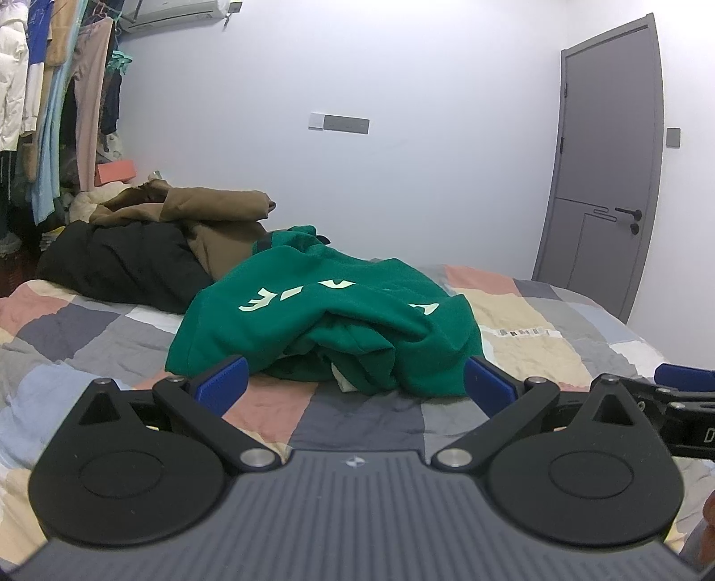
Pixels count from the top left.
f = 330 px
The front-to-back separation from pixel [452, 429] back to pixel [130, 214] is 19.9 cm.
